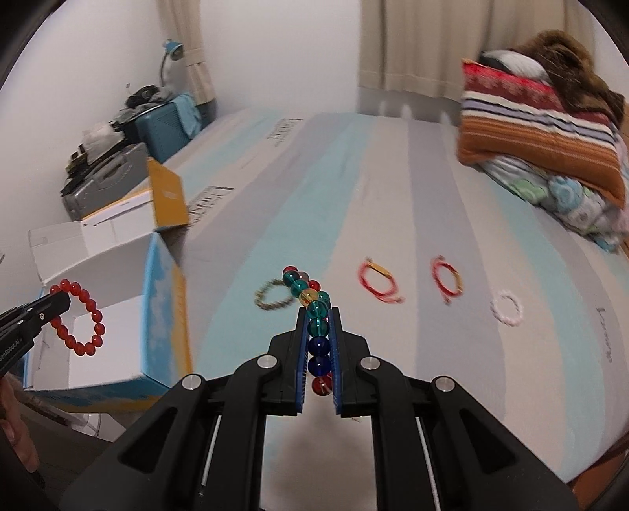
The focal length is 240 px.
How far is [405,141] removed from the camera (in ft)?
2.67

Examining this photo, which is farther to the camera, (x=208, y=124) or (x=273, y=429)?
(x=208, y=124)

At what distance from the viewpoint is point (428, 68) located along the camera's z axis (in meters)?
0.71

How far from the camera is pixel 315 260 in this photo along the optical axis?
42.1cm

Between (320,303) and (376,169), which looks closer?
(320,303)

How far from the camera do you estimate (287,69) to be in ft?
3.06

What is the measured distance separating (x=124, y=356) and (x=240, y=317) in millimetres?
232

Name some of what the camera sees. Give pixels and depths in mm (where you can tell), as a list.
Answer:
- multicoloured bracelet (314, 310)
- bed (354, 177): 644 mm

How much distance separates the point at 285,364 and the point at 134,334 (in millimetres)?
402

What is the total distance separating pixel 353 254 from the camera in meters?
0.43

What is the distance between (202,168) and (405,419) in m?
0.91

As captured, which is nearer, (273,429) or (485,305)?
(273,429)

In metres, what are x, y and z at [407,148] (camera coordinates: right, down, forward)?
(0.313, -0.389, 0.775)

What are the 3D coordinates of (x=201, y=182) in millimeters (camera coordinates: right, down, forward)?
(-384, -238, 682)

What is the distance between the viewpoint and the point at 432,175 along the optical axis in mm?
655

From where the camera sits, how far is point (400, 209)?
1.739ft

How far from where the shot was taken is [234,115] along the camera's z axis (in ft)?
3.52

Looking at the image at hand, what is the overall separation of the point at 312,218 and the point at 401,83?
806 millimetres
